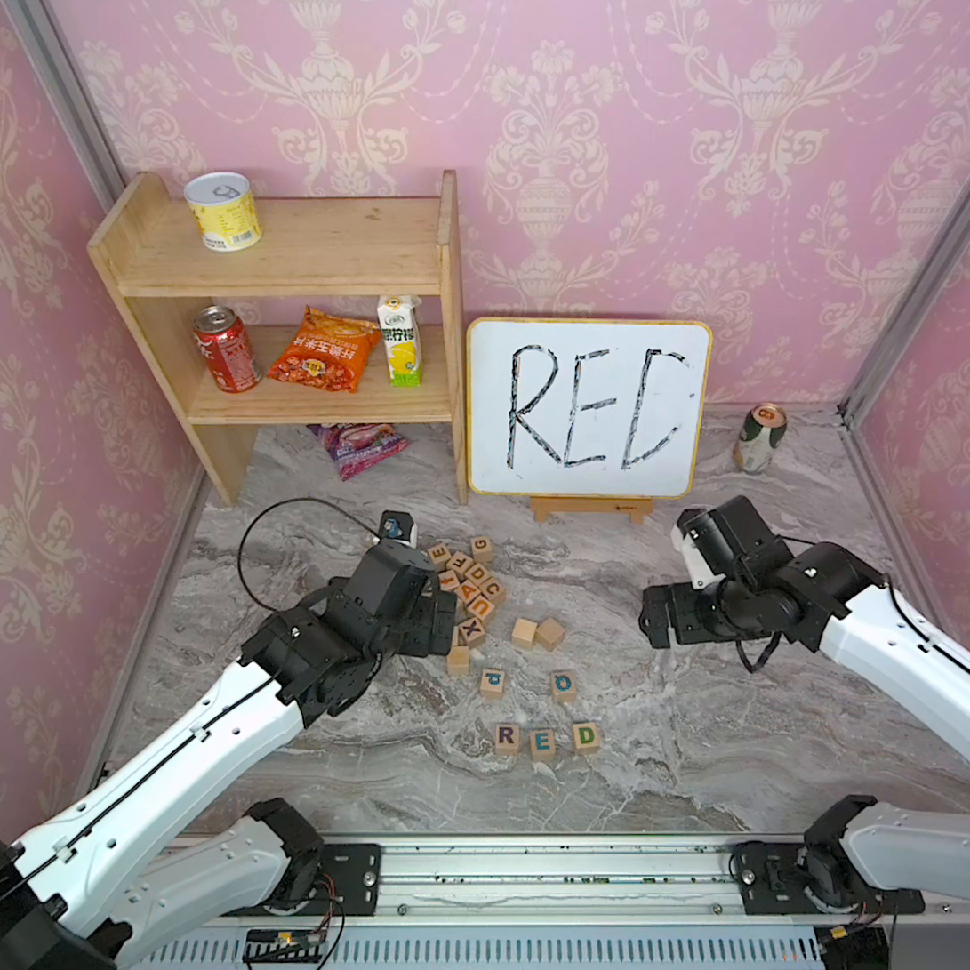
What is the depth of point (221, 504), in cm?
109.0
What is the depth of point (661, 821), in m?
0.797
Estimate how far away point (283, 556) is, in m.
1.032
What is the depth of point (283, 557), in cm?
103.1
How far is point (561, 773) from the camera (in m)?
0.832
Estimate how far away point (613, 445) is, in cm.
100.3
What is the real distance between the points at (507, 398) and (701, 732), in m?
0.527
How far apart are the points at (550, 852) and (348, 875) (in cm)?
23.6
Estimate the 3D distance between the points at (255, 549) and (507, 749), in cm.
50.3
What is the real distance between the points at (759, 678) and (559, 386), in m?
0.492
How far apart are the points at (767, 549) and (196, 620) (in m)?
0.796
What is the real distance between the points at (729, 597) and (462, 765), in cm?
41.7
